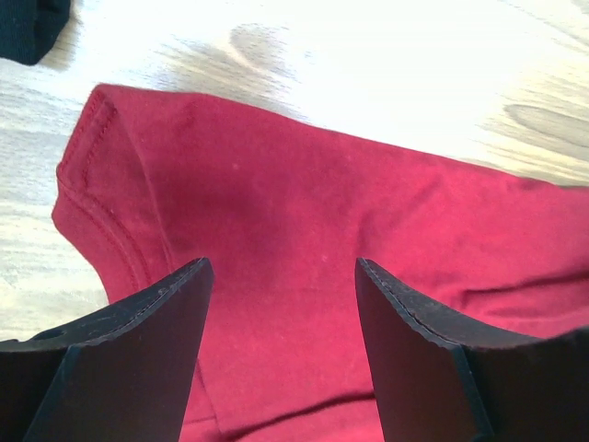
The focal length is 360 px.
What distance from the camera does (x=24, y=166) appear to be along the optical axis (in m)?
0.156

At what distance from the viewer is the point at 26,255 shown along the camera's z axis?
0.560ft

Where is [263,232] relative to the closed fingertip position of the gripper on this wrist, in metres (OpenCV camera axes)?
(-0.011, -0.013, 0.038)

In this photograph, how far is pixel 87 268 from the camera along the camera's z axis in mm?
180

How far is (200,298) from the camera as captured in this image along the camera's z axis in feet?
0.445

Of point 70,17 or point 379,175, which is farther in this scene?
point 379,175

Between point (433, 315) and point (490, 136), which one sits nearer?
point (433, 315)

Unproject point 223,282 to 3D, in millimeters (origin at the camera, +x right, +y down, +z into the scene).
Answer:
(-39, 30, 192)

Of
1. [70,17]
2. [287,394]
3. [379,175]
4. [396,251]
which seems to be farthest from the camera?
[287,394]

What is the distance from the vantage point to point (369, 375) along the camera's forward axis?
9.54 inches

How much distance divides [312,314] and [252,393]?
66 millimetres

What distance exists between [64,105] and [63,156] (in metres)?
0.021

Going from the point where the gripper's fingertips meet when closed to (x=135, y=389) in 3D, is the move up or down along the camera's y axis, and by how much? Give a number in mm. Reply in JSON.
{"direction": "down", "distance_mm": 21}

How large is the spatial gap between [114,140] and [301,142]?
0.275 feet

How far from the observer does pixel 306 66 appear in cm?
16.6

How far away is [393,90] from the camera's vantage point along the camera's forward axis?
0.588 feet

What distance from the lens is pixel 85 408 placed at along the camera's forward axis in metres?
0.064

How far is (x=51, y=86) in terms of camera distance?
0.484 feet

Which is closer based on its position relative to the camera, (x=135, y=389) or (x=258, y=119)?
(x=135, y=389)

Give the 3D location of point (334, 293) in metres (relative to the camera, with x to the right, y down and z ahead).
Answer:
(0.022, 0.039, 0.212)

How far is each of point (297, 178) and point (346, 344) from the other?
0.115 metres

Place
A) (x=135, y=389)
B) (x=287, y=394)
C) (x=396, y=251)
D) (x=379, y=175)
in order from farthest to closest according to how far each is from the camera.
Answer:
(x=287, y=394) → (x=396, y=251) → (x=379, y=175) → (x=135, y=389)

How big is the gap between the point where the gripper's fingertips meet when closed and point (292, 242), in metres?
0.044

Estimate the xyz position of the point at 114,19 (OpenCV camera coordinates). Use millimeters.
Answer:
(-74, -83, 144)

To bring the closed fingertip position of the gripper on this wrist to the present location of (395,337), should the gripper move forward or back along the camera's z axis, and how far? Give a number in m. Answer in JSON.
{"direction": "back", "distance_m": 0.055}

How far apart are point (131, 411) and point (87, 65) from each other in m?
0.137

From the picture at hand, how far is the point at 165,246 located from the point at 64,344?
0.119 m
